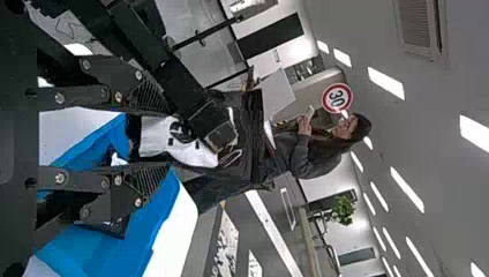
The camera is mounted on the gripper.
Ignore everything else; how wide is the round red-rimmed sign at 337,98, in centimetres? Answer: 43.1 cm
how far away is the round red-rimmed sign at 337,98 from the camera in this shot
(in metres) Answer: 3.690 m
